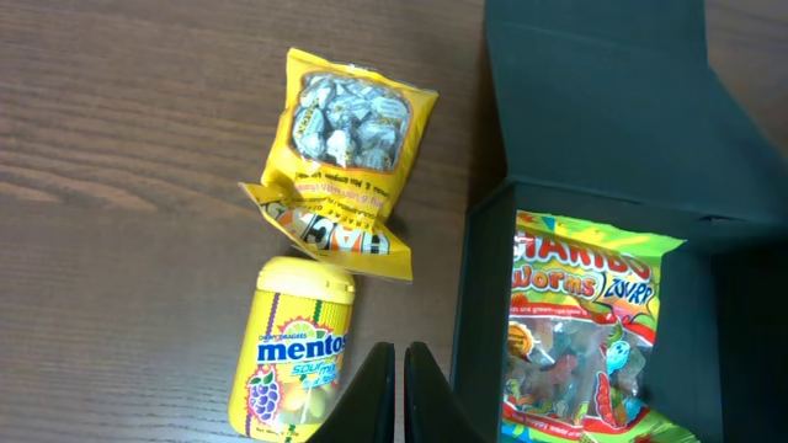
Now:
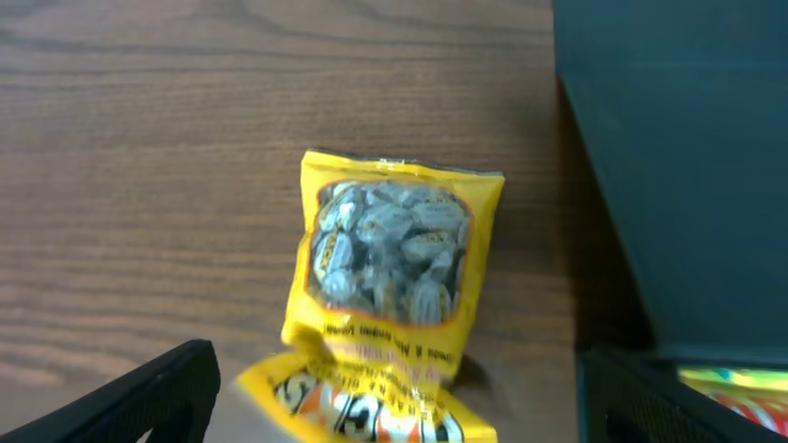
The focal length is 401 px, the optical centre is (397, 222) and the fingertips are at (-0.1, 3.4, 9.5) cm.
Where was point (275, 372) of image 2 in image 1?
[260, 195]
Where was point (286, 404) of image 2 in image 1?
[269, 215]
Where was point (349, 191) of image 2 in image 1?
[325, 80]
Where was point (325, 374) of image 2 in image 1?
[295, 206]
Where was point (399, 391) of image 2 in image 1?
[350, 213]
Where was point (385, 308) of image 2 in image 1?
[345, 162]
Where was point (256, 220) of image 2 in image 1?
[241, 97]
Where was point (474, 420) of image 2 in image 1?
[398, 240]
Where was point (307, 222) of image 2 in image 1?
[288, 100]
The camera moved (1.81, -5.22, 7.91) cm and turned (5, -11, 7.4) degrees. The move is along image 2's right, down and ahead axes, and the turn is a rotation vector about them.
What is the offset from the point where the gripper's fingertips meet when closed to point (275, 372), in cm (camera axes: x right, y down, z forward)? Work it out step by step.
Same point in image 1: (260, 195)
Lens distortion: small
With the camera's turn undone = (260, 195) rotated by (-5, 11, -7.4) degrees = (342, 243)
Shift in y = 243 - 372 = -129 px
Pixels from centre = 243 - 222 = 21 px
Depth = (focal length * move down - pixels from centre * move ahead) / shift = (401 * (-5.22) - 21 * 7.91) / (-129) = (-2093.22 - 166.11) / (-129) = -2259.33 / (-129) = 17.5 cm
Right of the camera = (x - centre x) * depth / focal length = (275 - 397) * 17.5 / 401 = -5.3 cm
Down from the camera = (y - centre y) * depth / focal length = (372 - 222) * 17.5 / 401 = 6.5 cm
From the fingertips = (right, down, depth) - fingertips = (-5.3, 6.5, 17.5) - (-0.1, 3.4, 9.5) = (-5.2, 3.1, 8.0) cm
Between the fingers? no
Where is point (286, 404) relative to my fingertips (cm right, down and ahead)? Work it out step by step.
Same point in image 1: (269, 215)
Lens distortion: small
With the camera's turn undone = (269, 215) rotated by (-5, 11, -7.4) degrees = (352, 261)
Shift in y = 261 - 404 = -143 px
Pixels from centre = 261 - 222 = 39 px
Depth = (focal length * move down - pixels from centre * move ahead) / shift = (401 * (-5.22) - 39 * 7.91) / (-143) = (-2093.22 - 308.49) / (-143) = -2401.71 / (-143) = 16.8 cm
Right of the camera = (x - centre x) * depth / focal length = (286 - 397) * 16.8 / 401 = -4.7 cm
Down from the camera = (y - centre y) * depth / focal length = (404 - 222) * 16.8 / 401 = 7.6 cm
From the fingertips = (right, down, depth) - fingertips = (-4.7, 7.6, 16.8) - (-0.1, 3.4, 9.5) = (-4.6, 4.2, 7.3) cm
Between the fingers? no
